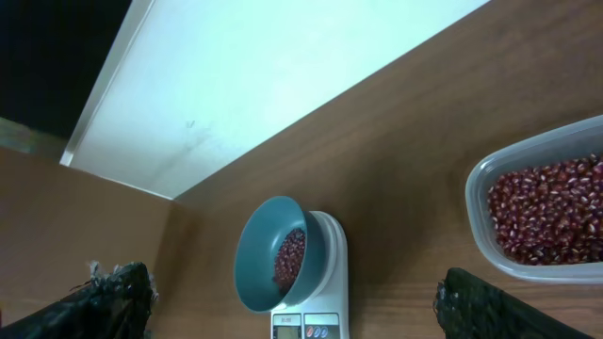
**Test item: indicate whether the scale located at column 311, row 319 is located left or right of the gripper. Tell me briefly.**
The scale located at column 311, row 319? right.

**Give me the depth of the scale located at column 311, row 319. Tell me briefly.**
Close to 440 millimeters.

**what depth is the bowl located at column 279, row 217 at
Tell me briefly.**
About 509 millimeters from the camera.

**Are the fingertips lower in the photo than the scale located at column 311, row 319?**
No.

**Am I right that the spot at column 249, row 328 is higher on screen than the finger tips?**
No.

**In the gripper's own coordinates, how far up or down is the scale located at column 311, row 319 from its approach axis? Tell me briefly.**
Move 310 millimeters down.

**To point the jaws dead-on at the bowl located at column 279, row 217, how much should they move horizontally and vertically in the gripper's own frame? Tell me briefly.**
Go 35 millimeters to the left and 213 millimeters down.

